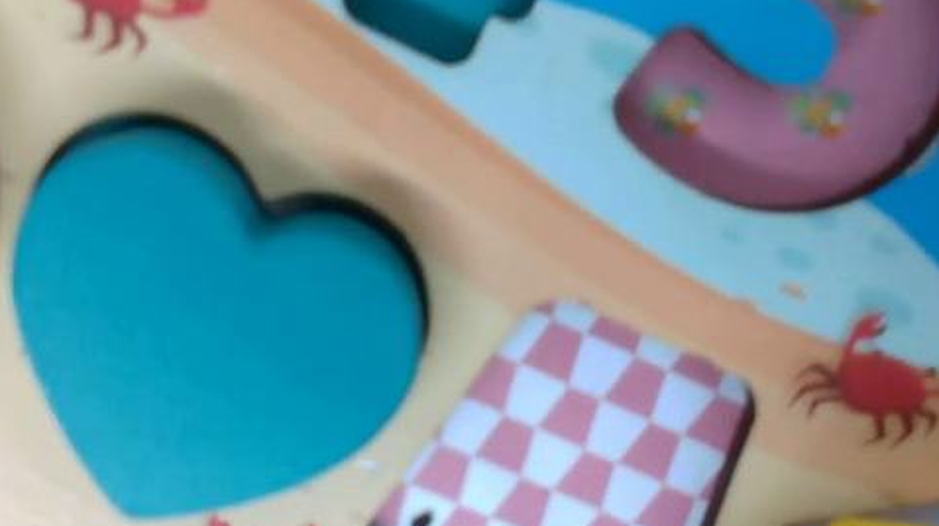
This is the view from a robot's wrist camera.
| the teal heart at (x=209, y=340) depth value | 0.107 m |
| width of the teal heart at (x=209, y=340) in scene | 0.036 m |
